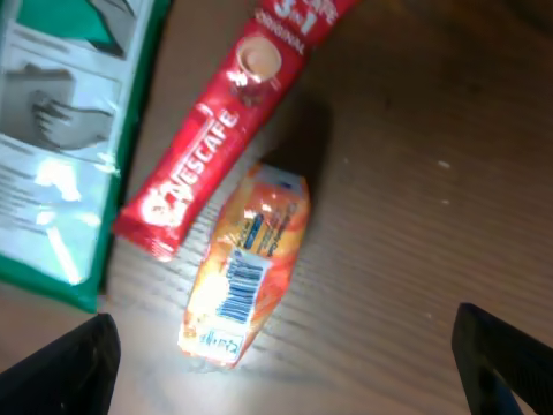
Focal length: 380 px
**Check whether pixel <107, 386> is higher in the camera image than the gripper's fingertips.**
Nope.

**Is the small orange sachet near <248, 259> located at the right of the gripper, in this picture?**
Nope.

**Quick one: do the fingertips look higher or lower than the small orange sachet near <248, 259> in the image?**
Lower.

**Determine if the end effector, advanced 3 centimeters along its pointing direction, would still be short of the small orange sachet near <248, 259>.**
Yep.

